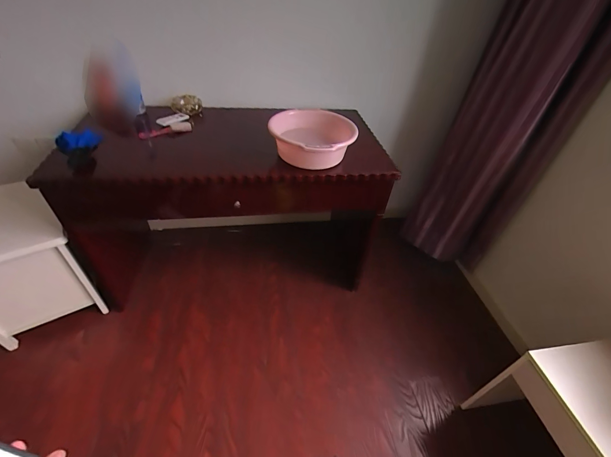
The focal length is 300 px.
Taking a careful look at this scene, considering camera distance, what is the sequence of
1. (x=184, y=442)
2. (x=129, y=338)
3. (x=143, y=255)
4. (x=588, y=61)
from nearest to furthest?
(x=588, y=61)
(x=184, y=442)
(x=129, y=338)
(x=143, y=255)

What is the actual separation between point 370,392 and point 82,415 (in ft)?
3.532

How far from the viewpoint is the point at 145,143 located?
52.27 inches

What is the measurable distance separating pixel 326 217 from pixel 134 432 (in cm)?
138.4

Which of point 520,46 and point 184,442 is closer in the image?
point 520,46

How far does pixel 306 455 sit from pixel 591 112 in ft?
4.976

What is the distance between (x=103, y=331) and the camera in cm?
130.8

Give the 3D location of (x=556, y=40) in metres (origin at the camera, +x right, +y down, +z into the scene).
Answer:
(0.723, -0.543, 0.855)

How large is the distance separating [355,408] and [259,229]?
1.104m

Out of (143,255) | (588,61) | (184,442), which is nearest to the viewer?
(588,61)

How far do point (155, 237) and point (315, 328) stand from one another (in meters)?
1.032

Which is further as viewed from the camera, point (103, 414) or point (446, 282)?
point (446, 282)

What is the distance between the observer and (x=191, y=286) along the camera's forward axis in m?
1.583

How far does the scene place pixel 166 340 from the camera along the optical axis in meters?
1.332

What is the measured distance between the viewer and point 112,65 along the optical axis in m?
1.104

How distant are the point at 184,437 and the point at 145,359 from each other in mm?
362

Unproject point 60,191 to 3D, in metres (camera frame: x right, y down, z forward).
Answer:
(-0.728, -0.111, 0.884)

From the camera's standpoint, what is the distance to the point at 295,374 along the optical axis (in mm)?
1278

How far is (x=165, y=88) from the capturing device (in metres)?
1.210

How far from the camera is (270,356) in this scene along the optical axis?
1350mm

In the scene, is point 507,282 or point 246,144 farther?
point 507,282

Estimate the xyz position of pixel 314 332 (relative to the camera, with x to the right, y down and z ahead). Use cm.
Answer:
(4.6, 50.9, 145.1)

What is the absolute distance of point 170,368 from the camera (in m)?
1.232
